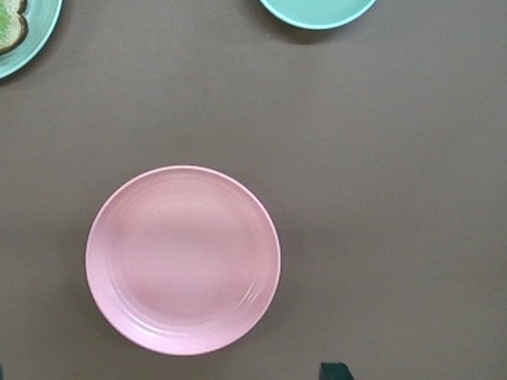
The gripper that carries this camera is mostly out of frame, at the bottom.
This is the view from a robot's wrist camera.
Input: how far do the fingers have to go forward to get to the pink plate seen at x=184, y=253
Report lengths in millimeters. Tell me briefly.
Output: 396 mm along the approach axis.
